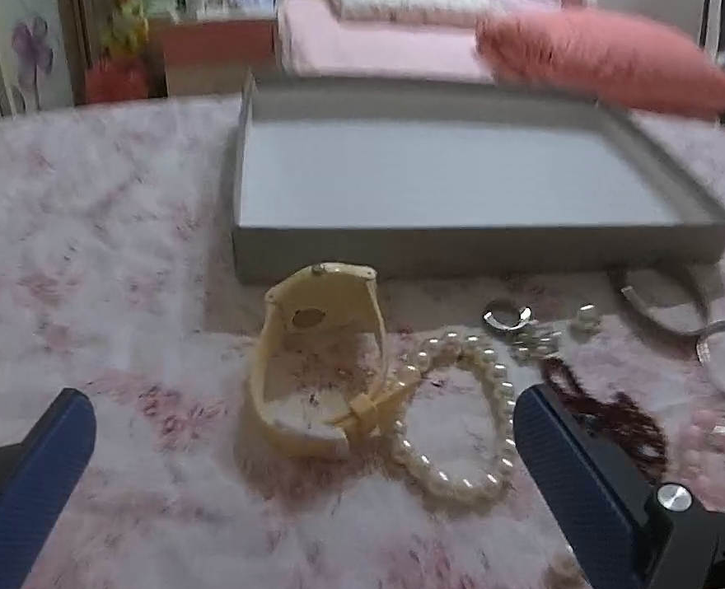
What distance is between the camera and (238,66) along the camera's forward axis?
5.803ft

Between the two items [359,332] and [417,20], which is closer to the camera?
[359,332]

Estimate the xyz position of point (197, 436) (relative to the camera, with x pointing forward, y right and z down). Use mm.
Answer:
(183, -63, 56)

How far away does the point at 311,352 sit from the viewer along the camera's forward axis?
220 mm

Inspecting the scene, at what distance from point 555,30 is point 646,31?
33.9 centimetres

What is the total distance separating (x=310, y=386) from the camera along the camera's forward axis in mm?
207

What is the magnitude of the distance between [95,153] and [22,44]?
4.849 feet

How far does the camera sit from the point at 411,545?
161 mm

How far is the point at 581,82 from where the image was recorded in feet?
3.60

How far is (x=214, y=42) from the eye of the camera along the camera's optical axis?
168.5cm

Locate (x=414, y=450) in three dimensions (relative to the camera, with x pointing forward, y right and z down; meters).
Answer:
(0.184, 0.020, 0.059)

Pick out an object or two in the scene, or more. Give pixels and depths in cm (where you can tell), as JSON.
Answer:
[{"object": "pearl bracelet", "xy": [461, 417]}, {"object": "cream watch", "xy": [316, 366], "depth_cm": 21.5}]

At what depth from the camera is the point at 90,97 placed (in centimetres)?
164.0

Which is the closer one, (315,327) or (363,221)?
(315,327)

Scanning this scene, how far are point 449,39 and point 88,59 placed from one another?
5.109ft

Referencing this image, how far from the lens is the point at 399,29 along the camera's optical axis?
62.65 inches

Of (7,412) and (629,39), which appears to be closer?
(7,412)

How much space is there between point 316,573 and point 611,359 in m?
0.17
